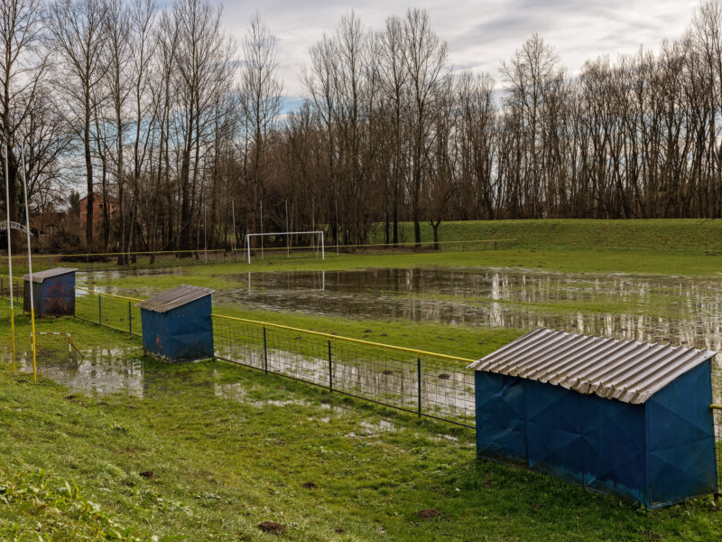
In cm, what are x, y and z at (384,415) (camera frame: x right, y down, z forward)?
(37, 235, 1015)

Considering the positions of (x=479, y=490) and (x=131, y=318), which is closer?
(x=479, y=490)

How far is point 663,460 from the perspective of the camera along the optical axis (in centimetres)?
640

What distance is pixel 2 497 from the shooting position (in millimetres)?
5026

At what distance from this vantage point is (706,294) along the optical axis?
24.7 m

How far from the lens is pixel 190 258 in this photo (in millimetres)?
50048

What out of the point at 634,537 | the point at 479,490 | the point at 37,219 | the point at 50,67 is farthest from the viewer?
the point at 37,219

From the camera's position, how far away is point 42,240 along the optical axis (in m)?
53.7

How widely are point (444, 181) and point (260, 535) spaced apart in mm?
62635

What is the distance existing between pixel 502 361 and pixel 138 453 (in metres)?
4.74

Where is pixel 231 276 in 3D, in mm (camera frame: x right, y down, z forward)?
(-7762, 351, 37550)

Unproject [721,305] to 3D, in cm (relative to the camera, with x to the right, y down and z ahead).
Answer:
(1246, 120, 2147)

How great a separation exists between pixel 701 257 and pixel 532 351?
4303cm

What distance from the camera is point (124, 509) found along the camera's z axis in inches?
222

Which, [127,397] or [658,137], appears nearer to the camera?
[127,397]

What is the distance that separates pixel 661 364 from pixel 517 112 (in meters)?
75.6

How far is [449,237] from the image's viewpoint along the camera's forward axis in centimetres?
7290

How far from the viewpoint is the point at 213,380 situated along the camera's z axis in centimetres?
1271

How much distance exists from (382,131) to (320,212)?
1155cm

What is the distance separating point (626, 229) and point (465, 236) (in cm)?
1922

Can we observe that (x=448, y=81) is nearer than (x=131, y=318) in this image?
No

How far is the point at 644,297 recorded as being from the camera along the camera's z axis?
2401 centimetres

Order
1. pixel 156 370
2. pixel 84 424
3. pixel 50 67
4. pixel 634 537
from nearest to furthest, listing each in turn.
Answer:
1. pixel 634 537
2. pixel 84 424
3. pixel 156 370
4. pixel 50 67
